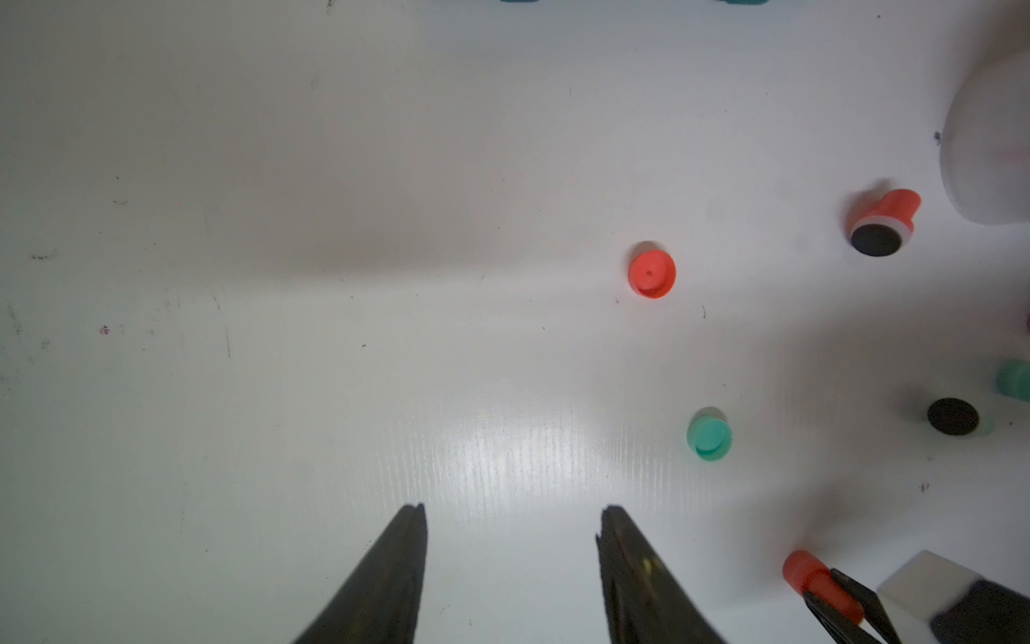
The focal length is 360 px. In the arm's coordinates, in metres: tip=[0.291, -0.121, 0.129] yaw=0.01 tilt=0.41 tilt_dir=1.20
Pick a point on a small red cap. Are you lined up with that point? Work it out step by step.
Small red cap: at (652, 269)
Spot straight below the gripper: (481, 394)
Error right in the image ≈ 0.101 m
Error up in the image ≈ 0.068 m
Image right, in the arm's axes = (cos(yaw), sin(yaw)) = (cos(0.01), sin(0.01)) = (1.000, 0.010)
Image up, in the arm's axes = (-sin(yaw), cos(yaw)) = (-0.010, 1.000)
Move = error right · image right + error up · image up = 0.101 · (1.000, 0.010) + 0.068 · (-0.010, 1.000) = (0.100, 0.069) m
Goal = tip + move = (0.291, -0.121) + (0.100, 0.069) = (0.391, -0.052) m
Distance to move = √(0.100² + 0.069²) = 0.121 m
Lined up (within 0.02 m)? 0.121 ≥ 0.02, so no
